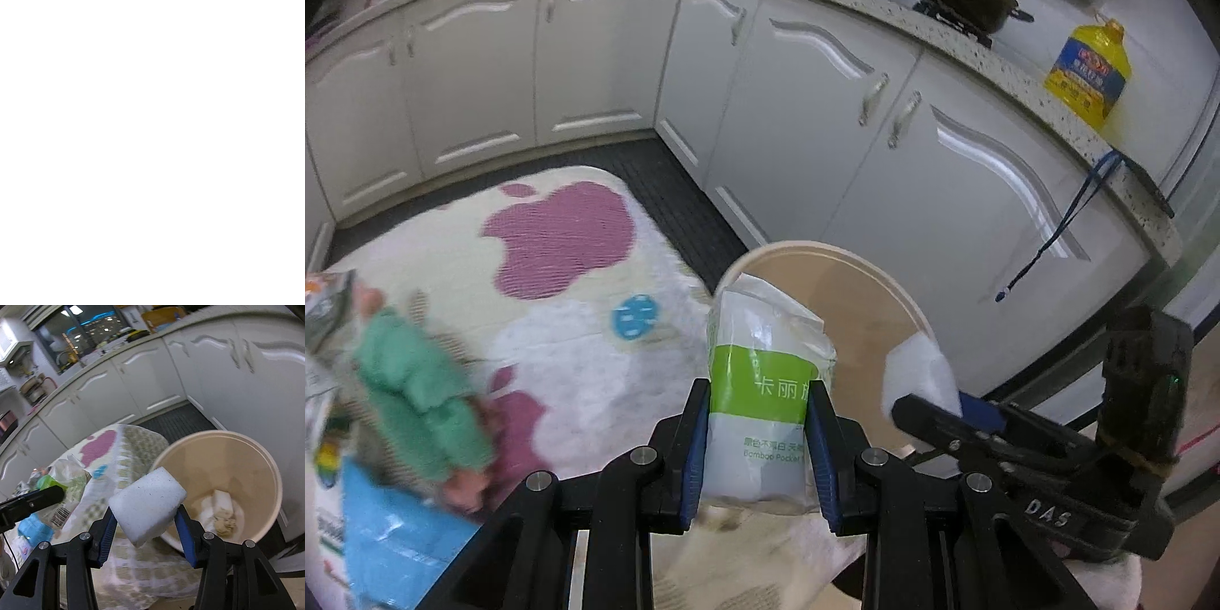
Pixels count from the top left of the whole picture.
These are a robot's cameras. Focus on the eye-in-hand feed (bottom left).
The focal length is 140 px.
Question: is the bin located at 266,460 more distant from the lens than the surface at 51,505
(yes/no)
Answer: yes

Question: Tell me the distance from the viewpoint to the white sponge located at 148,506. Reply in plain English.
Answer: Relative to the camera, the white sponge located at 148,506 sits at a depth of 0.098m.

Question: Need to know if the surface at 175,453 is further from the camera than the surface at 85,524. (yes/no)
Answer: yes

